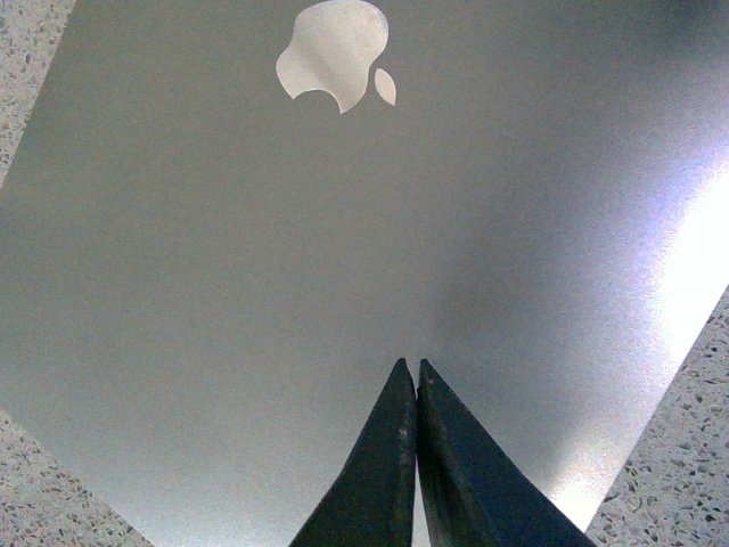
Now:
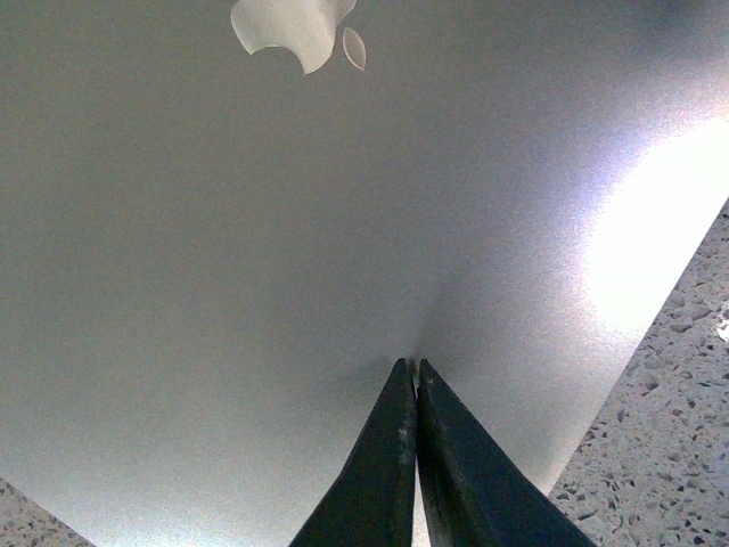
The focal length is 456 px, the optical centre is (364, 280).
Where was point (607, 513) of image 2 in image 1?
[627, 494]
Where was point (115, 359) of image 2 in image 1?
[200, 370]
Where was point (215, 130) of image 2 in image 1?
[284, 177]
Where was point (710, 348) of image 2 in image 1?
[712, 350]
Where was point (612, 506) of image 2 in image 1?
[631, 488]
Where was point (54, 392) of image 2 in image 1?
[146, 398]
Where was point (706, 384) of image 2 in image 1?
[710, 381]
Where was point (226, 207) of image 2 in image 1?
[294, 241]
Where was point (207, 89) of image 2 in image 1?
[276, 143]
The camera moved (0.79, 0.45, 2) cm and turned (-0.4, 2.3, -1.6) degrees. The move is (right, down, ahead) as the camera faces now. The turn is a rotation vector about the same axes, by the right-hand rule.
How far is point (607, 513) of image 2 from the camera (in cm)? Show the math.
Same point in image 1: (627, 494)
Lens distortion: small
With the camera's turn undone = (627, 494) rotated by (0.4, -2.3, 1.6) degrees = (597, 492)
Parallax in y = 492 - 513 = -21 px
Pixels from centre = 492 - 280 = 212 px
Depth = (focal length · move down - pixels from centre · move ahead) / parallax = (456 · 0.45 - 212 · 2) / (-21) = (205.2 - 424) / (-21) = -218.8 / (-21) = 10.4 cm
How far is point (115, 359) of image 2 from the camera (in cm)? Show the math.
Same point in image 1: (200, 370)
Lens distortion: small
With the camera's turn undone = (200, 370) rotated by (0.4, -2.3, 1.6) degrees = (177, 363)
Parallax in x = 177 - 115 = 62 px
Pixels from centre = 177 - 364 = -187 px
Depth = (focal length · move right - pixels from centre · move ahead) / parallax = (456 · 0.79 - (-187) · 2) / 62 = (360.24 - (-374)) / 62 = 734.24 / 62 = 11.8 cm
